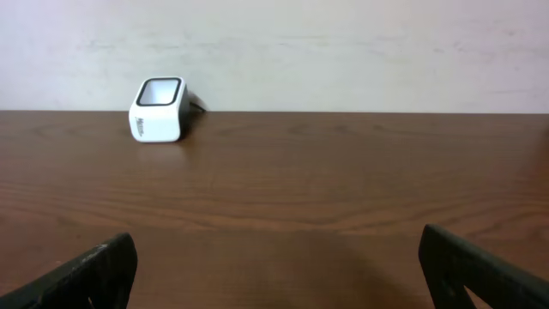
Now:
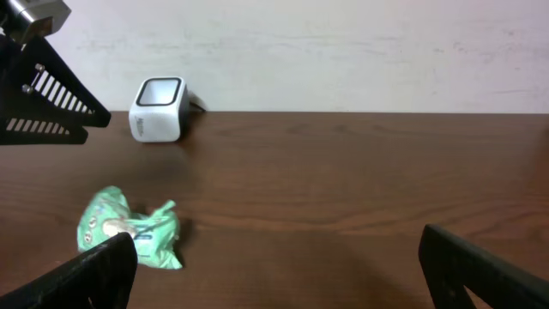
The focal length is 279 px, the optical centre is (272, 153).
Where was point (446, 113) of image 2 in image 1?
[446, 113]
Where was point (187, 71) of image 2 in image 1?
[187, 71]
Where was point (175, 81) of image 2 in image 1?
[175, 81]
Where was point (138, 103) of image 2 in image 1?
[138, 103]
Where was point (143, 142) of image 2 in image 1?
[143, 142]
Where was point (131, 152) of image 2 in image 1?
[131, 152]
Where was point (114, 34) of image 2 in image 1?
[114, 34]
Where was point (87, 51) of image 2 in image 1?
[87, 51]
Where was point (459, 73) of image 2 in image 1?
[459, 73]
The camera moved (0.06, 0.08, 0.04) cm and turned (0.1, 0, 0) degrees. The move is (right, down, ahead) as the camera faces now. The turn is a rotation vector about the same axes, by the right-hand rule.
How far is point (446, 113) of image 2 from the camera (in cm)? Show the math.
In image 1: (446, 113)
Lens distortion: small
Without the rotation = (446, 113) rotated by (-0.1, 0, 0) degrees = (446, 113)
Shift in x = 446 − 446 = 0 px, too small to triangulate
Estimated depth ≈ 58.8 cm
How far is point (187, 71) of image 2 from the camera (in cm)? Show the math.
In image 1: (187, 71)
Lens distortion: small
Without the rotation = (187, 71) rotated by (-0.1, 0, 0) degrees = (187, 72)
Shift in y = 72 − 71 = 1 px, too small to triangulate
Estimated depth ≈ 58.3 cm
